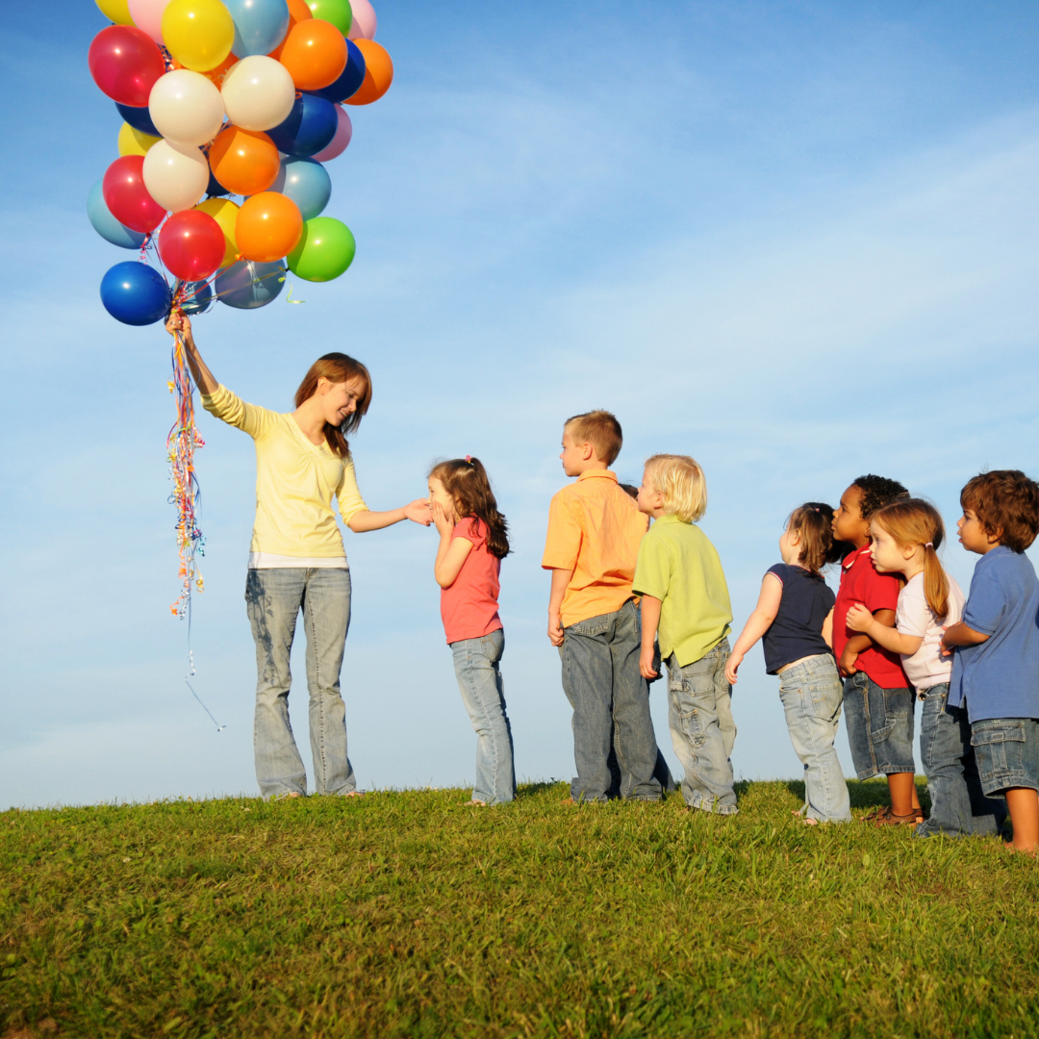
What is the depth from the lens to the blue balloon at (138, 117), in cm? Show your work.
Edge pixels: (115, 103), (161, 136)
Actual span parallel to the image plane: about 36.9 cm
Span in the image = sqrt((161 - 115)^2 + (136 - 103)^2) = 57 px
Focal length: about 970 px
Depth = focal length * actual span / span in the image = 970 * 36.9 / 57 = 627.9 cm
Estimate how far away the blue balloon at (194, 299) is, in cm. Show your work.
Edge pixels: (196, 281), (196, 314)
Actual span parallel to the image plane: about 21.5 cm
Span in the image = 314 - 281 = 33 px
Depth = focal length * actual span / span in the image = 970 * 21.5 / 33 = 632.0 cm
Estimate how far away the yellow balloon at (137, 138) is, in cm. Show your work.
Edge pixels: (122, 123), (159, 139)
Actual span parallel to the image plane: about 26.8 cm
Span in the image = sqrt((159 - 122)^2 + (139 - 123)^2) = 40 px
Depth = focal length * actual span / span in the image = 970 * 26.8 / 40 = 649.9 cm
